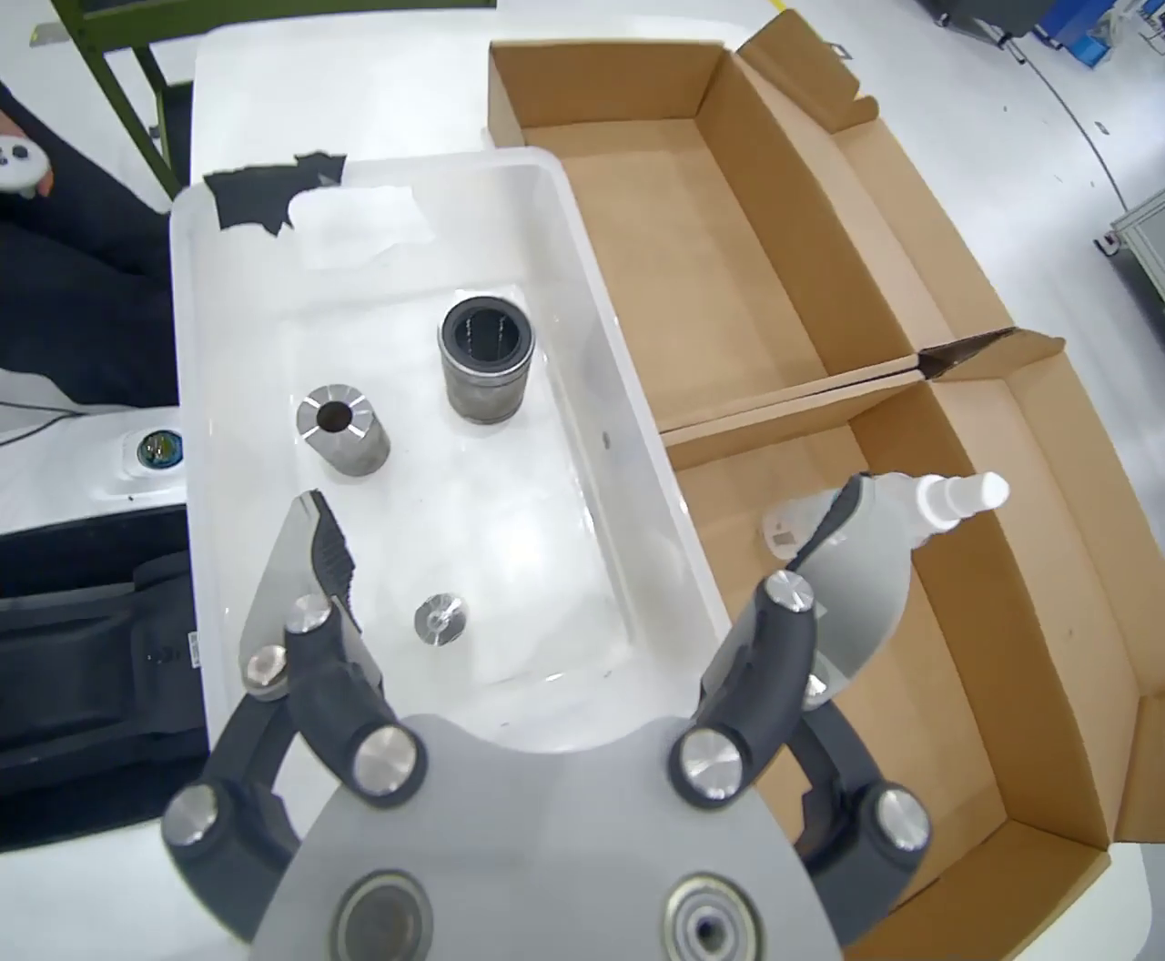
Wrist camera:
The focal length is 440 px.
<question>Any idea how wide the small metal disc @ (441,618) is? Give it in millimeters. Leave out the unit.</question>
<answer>25</answer>
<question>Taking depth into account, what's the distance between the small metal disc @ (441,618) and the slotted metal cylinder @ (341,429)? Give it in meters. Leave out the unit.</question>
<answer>0.116</answer>
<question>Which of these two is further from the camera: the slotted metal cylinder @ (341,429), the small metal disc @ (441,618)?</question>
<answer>slotted metal cylinder</answer>
